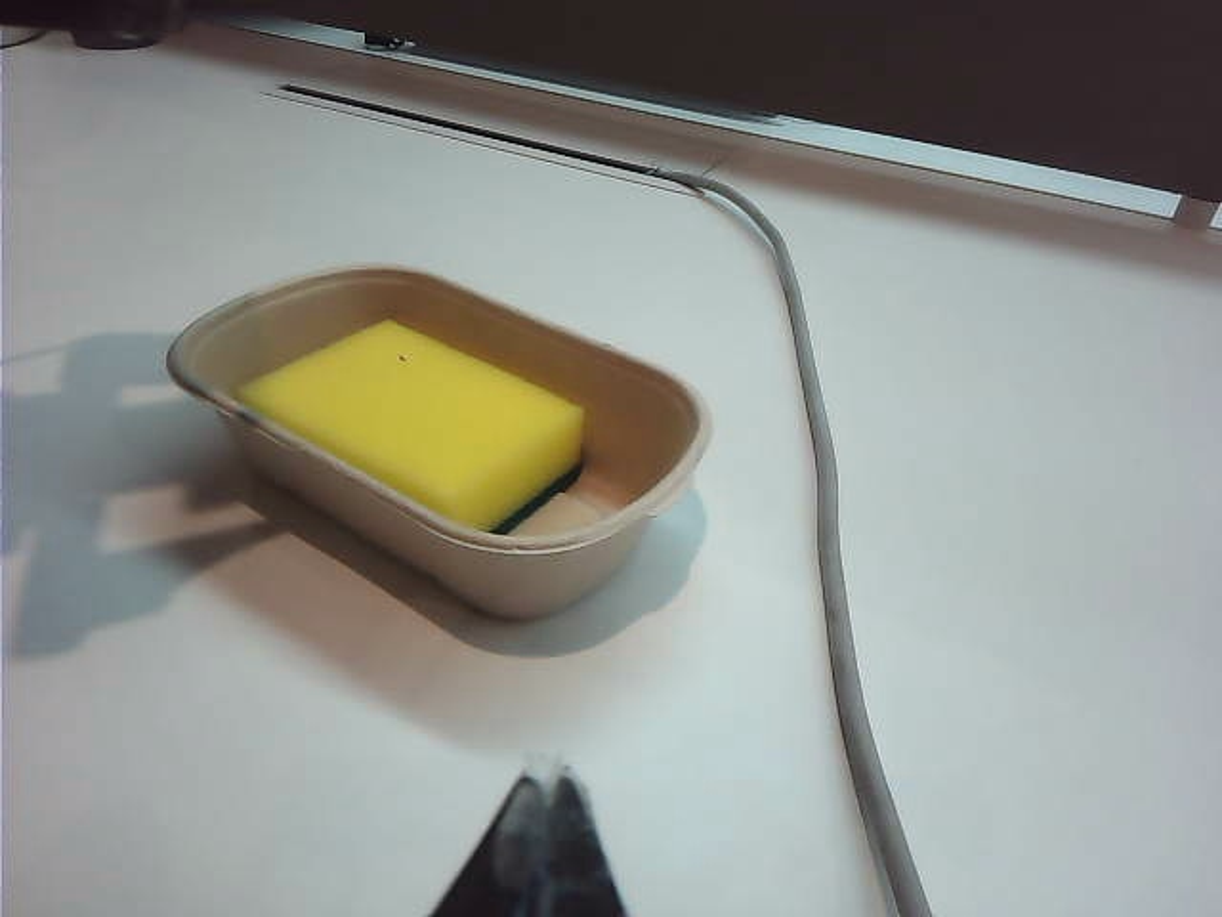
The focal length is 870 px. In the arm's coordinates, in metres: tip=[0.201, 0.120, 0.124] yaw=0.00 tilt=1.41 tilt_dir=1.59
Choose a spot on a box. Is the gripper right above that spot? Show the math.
Box: at (657, 390)
Going straight down, the gripper lands: below the image
Offset right in the image ~ 0.020 m
Offset up in the image ~ 0.204 m
Image right, in the arm's axes = (cos(yaw), sin(yaw)) = (cos(0.00), sin(0.00)) = (1.000, 0.000)
Image up, in the arm's axes = (-sin(yaw), cos(yaw)) = (0.000, 1.000)
Move = offset right * image right + offset up * image up = 0.020 * (1.000, 0.000) + 0.204 * (0.000, 1.000) = (0.020, 0.204) m
Target = tip + move = (0.201, 0.120) + (0.020, 0.204) = (0.221, 0.324) m
Length of the move = sqrt(0.020**2 + 0.204**2) = 0.205 m
Lined up (within 0.02 m)? 0.205 >= 0.02, so no
